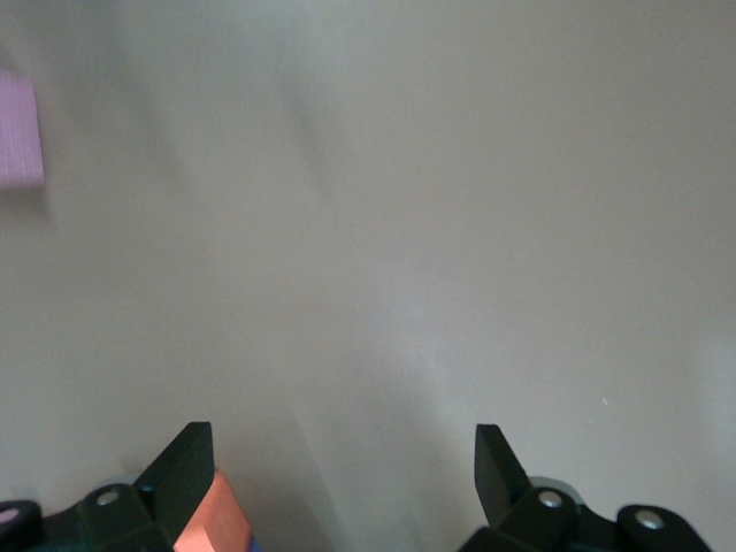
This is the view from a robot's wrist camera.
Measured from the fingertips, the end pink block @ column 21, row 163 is 274 mm away.
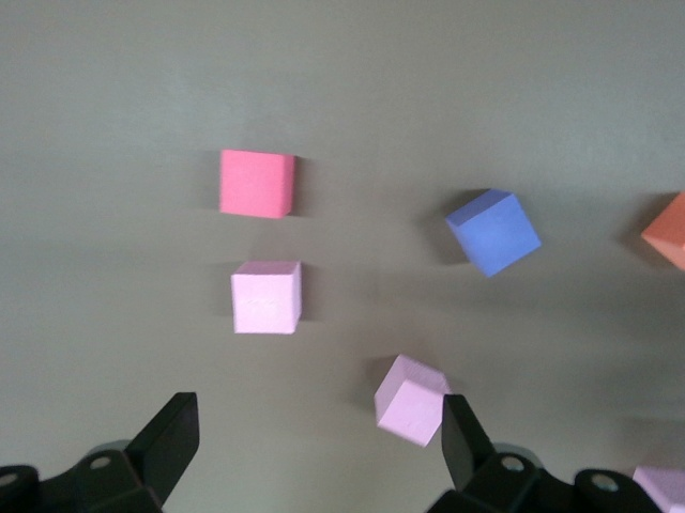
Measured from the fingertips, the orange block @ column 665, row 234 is 435 mm away.
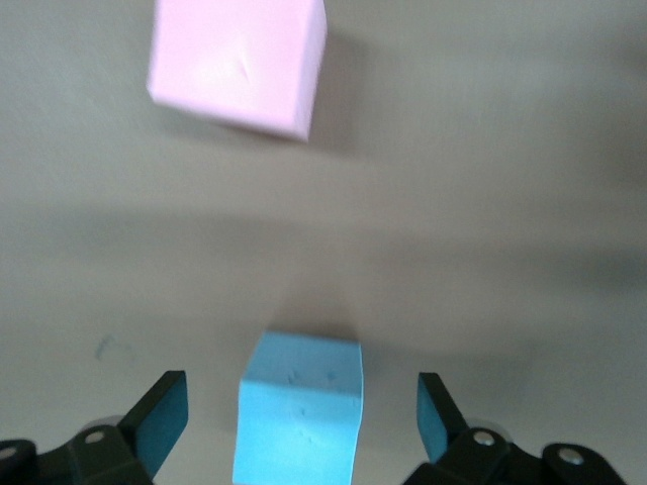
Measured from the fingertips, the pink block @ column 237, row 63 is 139 mm away.
